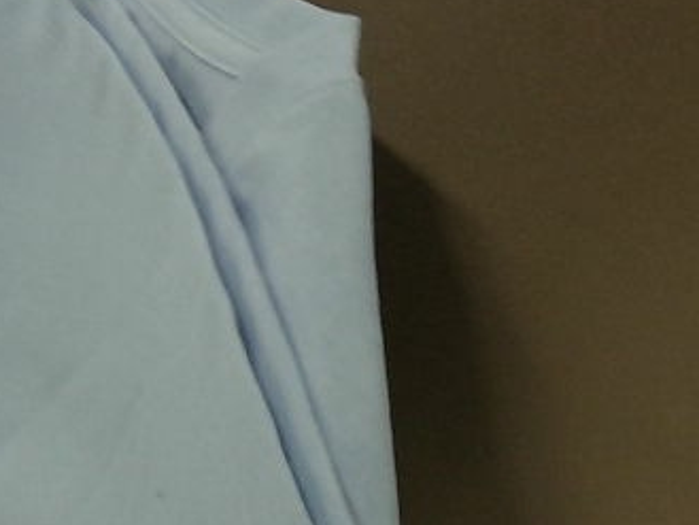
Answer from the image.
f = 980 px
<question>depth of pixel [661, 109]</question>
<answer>268 mm</answer>
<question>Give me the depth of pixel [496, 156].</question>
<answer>275 mm</answer>
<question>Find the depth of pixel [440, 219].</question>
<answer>278 mm</answer>
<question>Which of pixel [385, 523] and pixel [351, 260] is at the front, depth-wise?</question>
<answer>pixel [385, 523]</answer>
